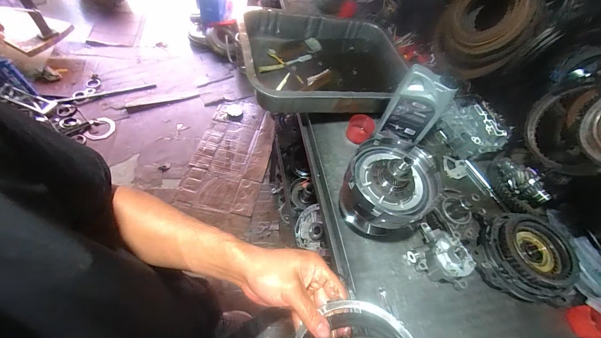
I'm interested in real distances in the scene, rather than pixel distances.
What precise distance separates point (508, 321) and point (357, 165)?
45.3 cm

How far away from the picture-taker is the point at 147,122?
1973 millimetres

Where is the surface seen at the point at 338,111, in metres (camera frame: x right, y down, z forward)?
(0.108, -0.163, 0.778)

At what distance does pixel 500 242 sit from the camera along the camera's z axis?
1.937 feet

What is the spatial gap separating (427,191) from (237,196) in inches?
49.75

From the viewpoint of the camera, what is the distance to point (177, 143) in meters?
1.859

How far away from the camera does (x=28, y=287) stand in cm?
17.5

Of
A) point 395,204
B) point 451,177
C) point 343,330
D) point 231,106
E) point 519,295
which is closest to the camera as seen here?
point 343,330

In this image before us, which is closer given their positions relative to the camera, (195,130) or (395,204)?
(395,204)

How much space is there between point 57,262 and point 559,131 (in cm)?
84.6

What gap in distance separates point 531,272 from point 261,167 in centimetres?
142.5

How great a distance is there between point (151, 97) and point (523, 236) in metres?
2.430

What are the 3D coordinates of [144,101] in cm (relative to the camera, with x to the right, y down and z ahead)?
(-121.6, -52.8, 214.6)

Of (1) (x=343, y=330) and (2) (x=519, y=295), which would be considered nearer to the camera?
(1) (x=343, y=330)

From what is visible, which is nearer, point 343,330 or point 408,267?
point 343,330

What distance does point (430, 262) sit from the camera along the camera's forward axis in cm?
57.7

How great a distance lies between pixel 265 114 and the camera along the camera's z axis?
2.073 meters

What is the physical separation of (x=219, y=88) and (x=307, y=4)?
3.703ft

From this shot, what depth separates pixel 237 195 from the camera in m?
1.625

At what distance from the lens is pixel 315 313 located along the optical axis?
0.295 m

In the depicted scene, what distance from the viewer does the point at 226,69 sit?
8.640 ft

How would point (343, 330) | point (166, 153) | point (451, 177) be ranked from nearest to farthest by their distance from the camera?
point (343, 330) → point (451, 177) → point (166, 153)

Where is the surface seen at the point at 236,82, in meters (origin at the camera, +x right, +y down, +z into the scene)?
(-0.555, -0.744, 2.380)
